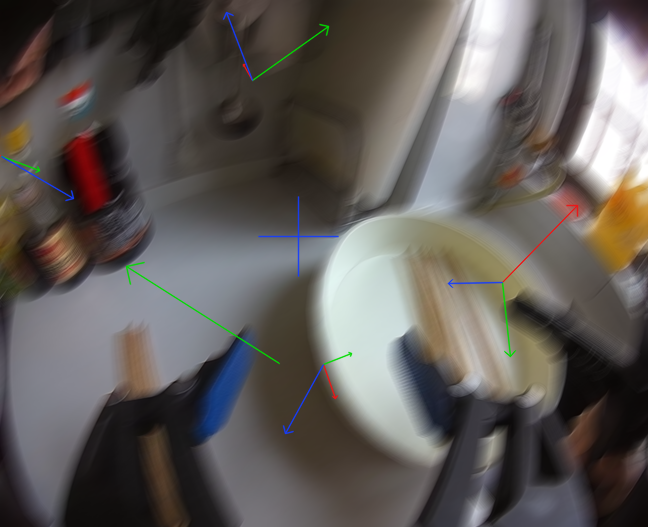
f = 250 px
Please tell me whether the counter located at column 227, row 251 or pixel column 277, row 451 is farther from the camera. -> counter located at column 227, row 251
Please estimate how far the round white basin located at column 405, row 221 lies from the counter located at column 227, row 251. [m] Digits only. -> 0.238
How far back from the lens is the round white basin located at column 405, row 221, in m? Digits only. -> 0.295
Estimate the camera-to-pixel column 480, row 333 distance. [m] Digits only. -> 0.247
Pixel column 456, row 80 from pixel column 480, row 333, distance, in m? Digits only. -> 0.319
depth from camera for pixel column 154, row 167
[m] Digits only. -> 0.328
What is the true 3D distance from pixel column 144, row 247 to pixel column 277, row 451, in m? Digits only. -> 0.327
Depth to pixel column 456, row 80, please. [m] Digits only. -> 0.211
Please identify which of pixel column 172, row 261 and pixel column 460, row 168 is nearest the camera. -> pixel column 172, row 261
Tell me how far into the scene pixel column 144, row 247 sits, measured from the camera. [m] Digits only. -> 0.302
